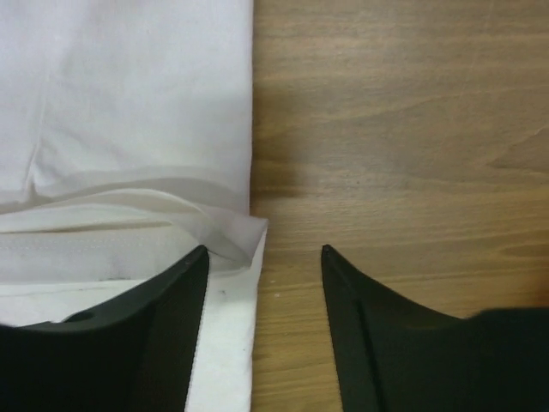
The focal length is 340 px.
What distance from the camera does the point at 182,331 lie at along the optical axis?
4.26 inches

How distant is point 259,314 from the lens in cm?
21.1

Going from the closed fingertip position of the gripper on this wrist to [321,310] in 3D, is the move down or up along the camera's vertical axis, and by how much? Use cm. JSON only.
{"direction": "down", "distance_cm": 4.6}

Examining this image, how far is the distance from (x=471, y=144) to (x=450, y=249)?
65mm

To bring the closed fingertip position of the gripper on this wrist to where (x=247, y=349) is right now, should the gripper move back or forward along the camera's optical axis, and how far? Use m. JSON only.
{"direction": "forward", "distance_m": 0.049}

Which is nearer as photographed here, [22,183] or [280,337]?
[22,183]

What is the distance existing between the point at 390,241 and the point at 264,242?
7.6cm

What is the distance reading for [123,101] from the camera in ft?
0.46

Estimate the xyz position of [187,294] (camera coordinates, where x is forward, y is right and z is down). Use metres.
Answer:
(0.115, -0.031, 0.030)

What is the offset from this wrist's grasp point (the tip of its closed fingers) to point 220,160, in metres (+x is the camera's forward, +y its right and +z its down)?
(0.007, -0.020, -0.042)

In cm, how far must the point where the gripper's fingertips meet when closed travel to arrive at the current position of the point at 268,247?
3.9

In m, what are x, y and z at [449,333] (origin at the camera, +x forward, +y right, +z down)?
(0.042, 0.022, 0.016)

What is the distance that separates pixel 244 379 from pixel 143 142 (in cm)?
15.4

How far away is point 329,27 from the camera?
14.0 cm

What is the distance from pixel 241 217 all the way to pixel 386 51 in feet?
0.32

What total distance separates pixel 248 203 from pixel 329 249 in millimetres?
51

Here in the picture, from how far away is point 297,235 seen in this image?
0.612 ft

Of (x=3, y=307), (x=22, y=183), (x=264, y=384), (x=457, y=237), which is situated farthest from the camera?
(x=264, y=384)

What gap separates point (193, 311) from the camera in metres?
0.12

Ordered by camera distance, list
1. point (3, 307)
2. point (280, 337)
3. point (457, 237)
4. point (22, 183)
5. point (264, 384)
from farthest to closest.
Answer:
point (264, 384) → point (280, 337) → point (457, 237) → point (3, 307) → point (22, 183)

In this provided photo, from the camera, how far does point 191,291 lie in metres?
0.12

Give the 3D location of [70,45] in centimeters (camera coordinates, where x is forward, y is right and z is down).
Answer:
(12.8, -7.9, -6.2)

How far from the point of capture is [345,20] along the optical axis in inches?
5.49

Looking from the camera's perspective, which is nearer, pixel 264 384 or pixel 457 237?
pixel 457 237

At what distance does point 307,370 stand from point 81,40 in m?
0.23

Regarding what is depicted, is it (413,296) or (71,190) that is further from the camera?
(413,296)

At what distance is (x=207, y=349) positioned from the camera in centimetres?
19.3
